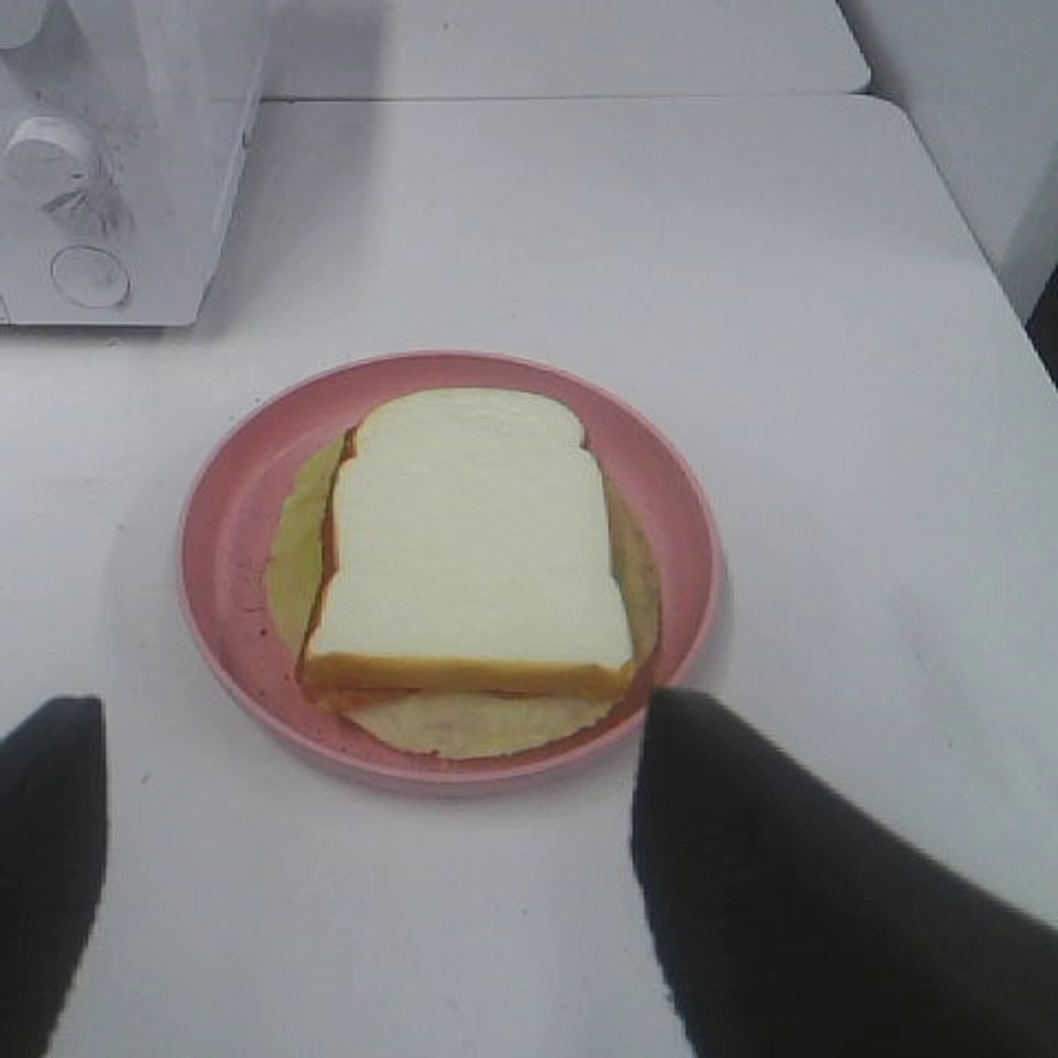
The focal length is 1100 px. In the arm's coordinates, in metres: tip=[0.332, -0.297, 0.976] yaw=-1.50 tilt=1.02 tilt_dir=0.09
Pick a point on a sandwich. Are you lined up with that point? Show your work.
Sandwich: at (468, 538)
Where the gripper would land, going straight down: below the image
Gap right in the image ≈ 0.034 m
Gap up in the image ≈ 0.179 m
Image right, in the arm's axes = (cos(yaw), sin(yaw)) = (cos(-1.50), sin(-1.50)) = (0.071, -0.997)
Image up, in the arm's axes = (-sin(yaw), cos(yaw)) = (0.997, 0.071)
Move = gap right × image right + gap up × image up = 0.034 × (0.071, -0.997) + 0.179 × (0.997, 0.071) = (0.181, -0.021) m
New position = tip + move = (0.332, -0.297) + (0.181, -0.021) = (0.513, -0.318) m
Length of the move = √(0.181² + (-0.021)²) = 0.182 m
Lined up (within 0.02 m)? 0.182 ≥ 0.02, so no
